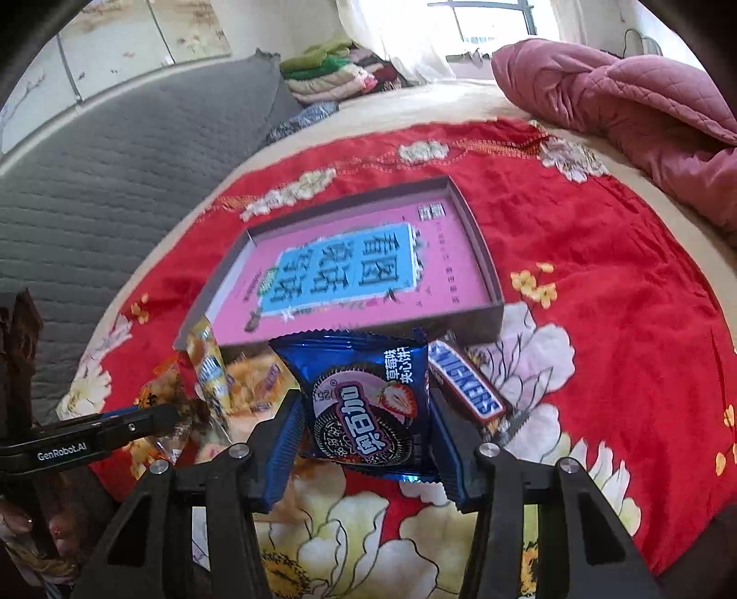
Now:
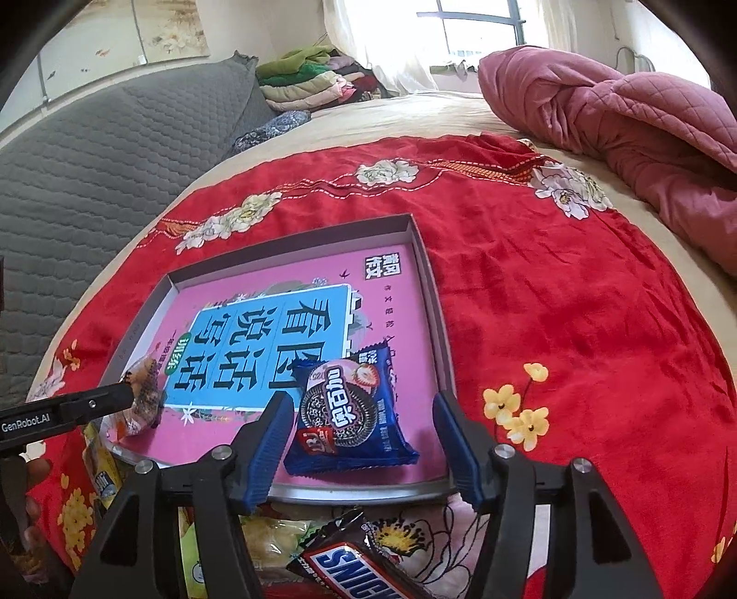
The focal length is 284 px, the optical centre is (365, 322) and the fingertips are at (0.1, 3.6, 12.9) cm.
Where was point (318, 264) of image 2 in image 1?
[380, 214]
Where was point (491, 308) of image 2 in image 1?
[510, 232]
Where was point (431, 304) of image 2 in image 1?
[472, 231]
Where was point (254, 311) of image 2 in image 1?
[336, 245]
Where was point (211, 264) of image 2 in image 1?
[284, 221]
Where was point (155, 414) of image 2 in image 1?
[253, 321]
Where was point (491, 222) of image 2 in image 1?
[507, 181]
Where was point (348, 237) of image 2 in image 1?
[400, 194]
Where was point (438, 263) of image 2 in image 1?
[471, 208]
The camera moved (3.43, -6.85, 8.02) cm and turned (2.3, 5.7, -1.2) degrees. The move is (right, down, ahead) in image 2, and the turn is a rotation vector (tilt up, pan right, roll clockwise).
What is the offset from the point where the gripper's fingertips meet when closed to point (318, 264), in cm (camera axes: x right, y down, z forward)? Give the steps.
Match in image 1: (380, 214)
Lens distortion: too large to triangulate
Estimated depth ≈ 26.7 cm
Right of the camera ≈ -4.5 cm
Down from the camera ≈ -5.6 cm
From the fingertips = (right, down, depth) − fingertips = (-4.5, -5.6, 26.7) − (0.1, 3.6, 12.9) = (-4.6, -9.2, 13.8) cm
Between the fingers? no
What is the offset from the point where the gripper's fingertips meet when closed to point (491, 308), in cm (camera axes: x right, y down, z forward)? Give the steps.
Match in image 1: (510, 232)
Lens distortion: too large to triangulate
Estimated depth ≈ 18.6 cm
Right of the camera ≈ 8.9 cm
Down from the camera ≈ -1.0 cm
From the fingertips = (right, down, depth) − fingertips = (8.9, -1.0, 18.6) − (0.1, 3.6, 12.9) = (8.8, -4.6, 5.7) cm
Between the fingers? no
